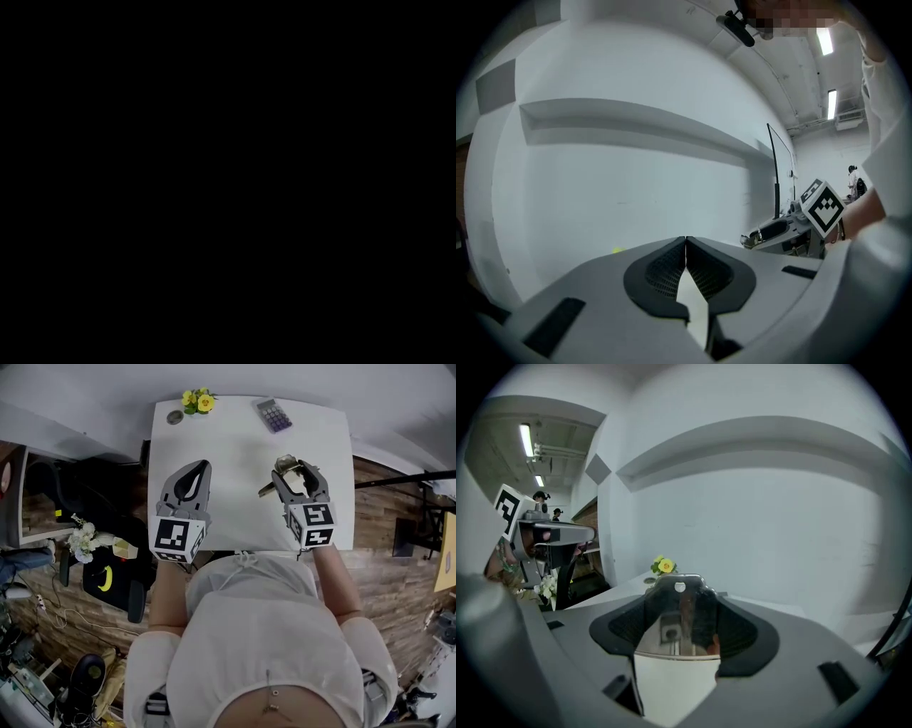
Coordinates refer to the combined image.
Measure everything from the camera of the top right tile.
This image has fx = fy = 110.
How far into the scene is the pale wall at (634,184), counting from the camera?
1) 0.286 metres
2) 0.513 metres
2) 0.513 metres
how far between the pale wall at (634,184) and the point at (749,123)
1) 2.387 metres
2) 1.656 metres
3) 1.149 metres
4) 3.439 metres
3) 1.149 metres
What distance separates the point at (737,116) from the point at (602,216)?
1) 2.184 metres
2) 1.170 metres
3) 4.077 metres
2) 1.170 metres
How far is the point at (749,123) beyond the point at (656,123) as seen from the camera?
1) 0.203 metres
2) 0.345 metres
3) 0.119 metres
2) 0.345 metres
